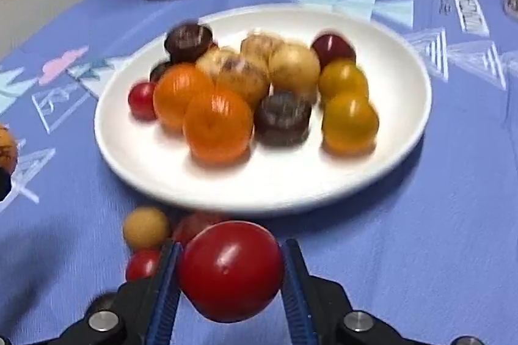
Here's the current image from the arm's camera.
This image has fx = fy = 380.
**Question:** Depth reading at the red fruit at (229, 273)? Answer in a sentence.
**Answer:** The depth at the red fruit at (229, 273) is 4.0 inches.

**Question:** Identify the one closer to the camera: the paper cup at (517, 0) or the dark purple fruit at (192, 38). Answer in a sentence.
**Answer:** Measured from the camera, the closer of the paper cup at (517, 0) and the dark purple fruit at (192, 38) is the dark purple fruit.

**Question:** To grasp the dark purple fruit at (192, 38), what opening width is needed? Answer in a sentence.
**Answer:** For the dark purple fruit at (192, 38), the width is 1.6 inches.

**Question:** Let me know whether the red fruit at (229, 273) exceeds 0.5 inches in width.
**Answer:** yes

